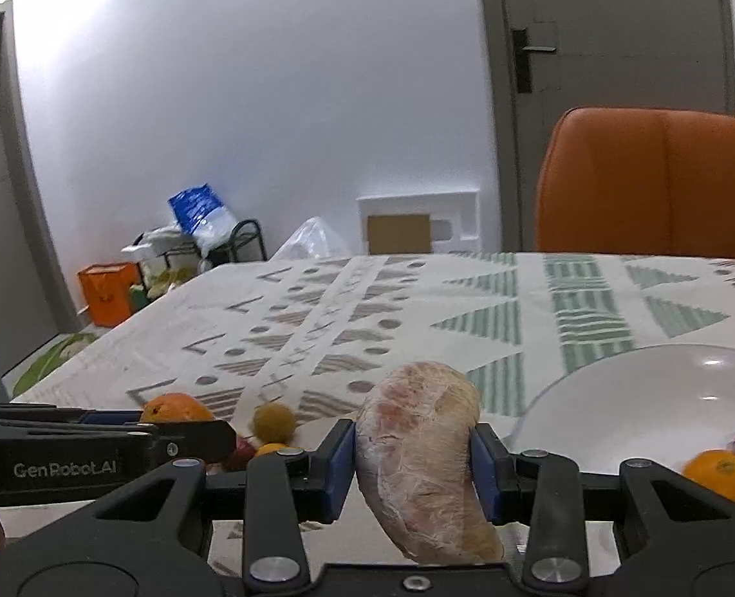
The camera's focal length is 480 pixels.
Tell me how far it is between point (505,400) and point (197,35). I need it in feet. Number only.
6.7
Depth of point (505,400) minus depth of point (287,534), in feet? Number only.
0.7
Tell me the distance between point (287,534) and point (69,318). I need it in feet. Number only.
9.6
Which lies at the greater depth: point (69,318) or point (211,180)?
point (69,318)
